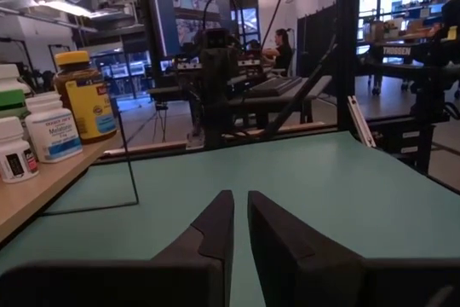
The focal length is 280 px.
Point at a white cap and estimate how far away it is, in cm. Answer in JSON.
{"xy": [3, 128], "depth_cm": 28.6}
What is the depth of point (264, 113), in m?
1.119
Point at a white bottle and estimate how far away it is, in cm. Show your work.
Pixel: (51, 124)
Edges: (40, 95), (63, 160)
Apparent size = √((63 - 40)² + (160 - 95)²) = 69 px
True size ≈ 8.5 cm
Depth = focal length × true size / apparent size = 280 × 8.5 / 69 = 34.5 cm
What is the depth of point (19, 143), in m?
0.297
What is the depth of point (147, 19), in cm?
113.2
